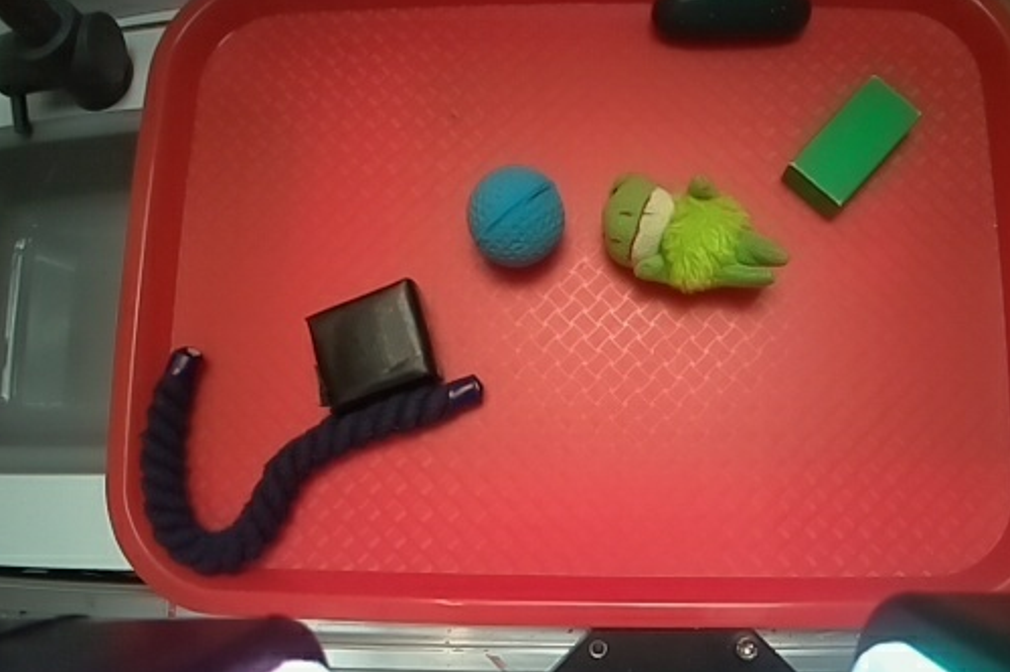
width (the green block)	30 millimetres.
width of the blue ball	40 millimetres.
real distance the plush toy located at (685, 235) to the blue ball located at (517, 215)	71 millimetres.
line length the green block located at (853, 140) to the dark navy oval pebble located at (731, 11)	82 millimetres.
